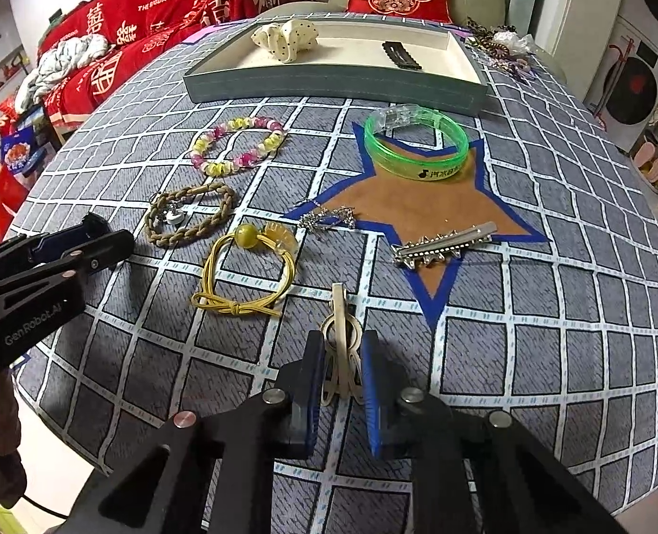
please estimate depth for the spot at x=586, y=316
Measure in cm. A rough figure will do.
12 centimeters
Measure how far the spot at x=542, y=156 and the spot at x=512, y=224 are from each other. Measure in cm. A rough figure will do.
11 centimeters
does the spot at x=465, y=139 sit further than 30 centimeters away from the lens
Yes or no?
no
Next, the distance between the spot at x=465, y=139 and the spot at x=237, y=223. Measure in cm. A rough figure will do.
17 centimeters
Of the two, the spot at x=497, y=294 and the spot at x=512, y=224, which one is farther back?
the spot at x=512, y=224
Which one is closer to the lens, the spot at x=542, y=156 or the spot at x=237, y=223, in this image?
the spot at x=237, y=223
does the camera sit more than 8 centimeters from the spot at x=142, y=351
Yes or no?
yes
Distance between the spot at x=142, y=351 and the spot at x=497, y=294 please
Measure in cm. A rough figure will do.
19 centimeters
